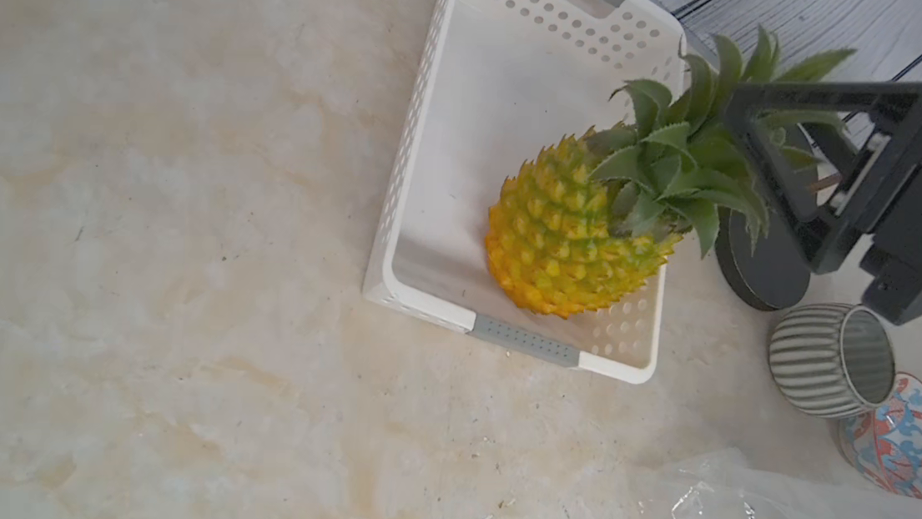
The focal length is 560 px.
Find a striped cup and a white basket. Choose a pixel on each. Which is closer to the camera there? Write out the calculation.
Striped cup: at (830, 360), depth ≈ 49.0 cm
White basket: at (430, 77), depth ≈ 35.9 cm
Compare the depths: 35.9 < 49.0
Answer: white basket
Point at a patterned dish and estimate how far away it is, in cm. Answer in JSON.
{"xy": [897, 440], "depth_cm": 53.6}
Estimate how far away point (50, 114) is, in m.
0.33
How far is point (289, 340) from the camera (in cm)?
36.6
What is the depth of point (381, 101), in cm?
43.0
